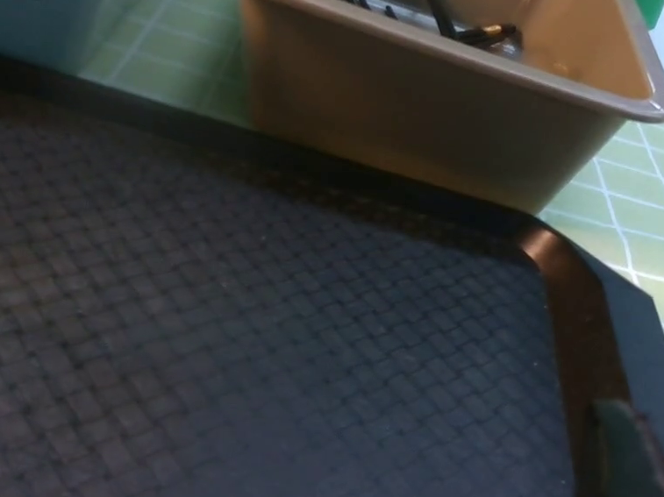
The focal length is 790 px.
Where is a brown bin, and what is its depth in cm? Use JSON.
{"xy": [413, 94], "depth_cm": 37.4}
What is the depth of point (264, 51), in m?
0.368
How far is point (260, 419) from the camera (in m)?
0.269
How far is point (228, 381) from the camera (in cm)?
27.9
